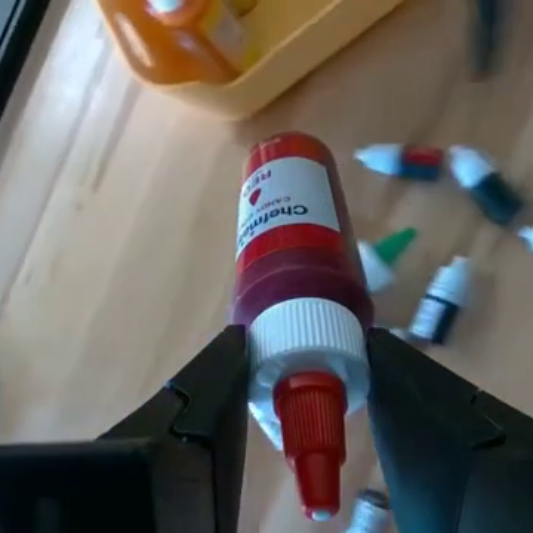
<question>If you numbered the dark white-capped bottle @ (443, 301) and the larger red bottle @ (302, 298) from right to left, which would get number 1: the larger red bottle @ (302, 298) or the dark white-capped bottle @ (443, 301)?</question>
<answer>the dark white-capped bottle</answer>
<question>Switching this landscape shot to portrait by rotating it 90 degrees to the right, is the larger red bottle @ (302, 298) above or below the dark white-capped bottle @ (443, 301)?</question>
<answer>above</answer>
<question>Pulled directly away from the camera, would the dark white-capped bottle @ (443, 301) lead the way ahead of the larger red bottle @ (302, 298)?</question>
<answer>yes</answer>
